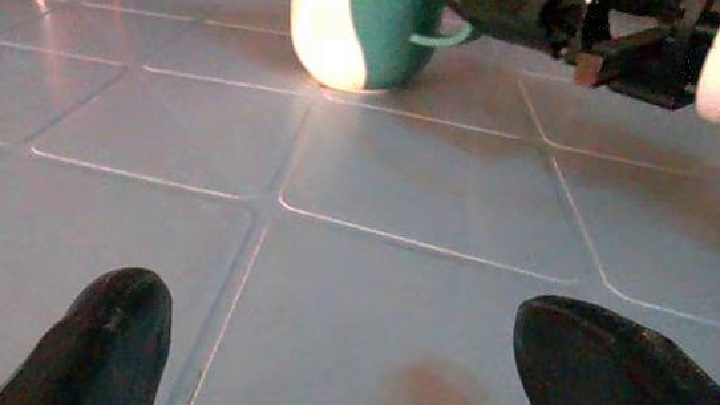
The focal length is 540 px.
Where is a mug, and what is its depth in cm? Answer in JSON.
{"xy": [361, 21], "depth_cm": 24.0}
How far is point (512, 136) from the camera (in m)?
0.240
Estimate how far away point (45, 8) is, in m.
0.383
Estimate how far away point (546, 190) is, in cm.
20.3
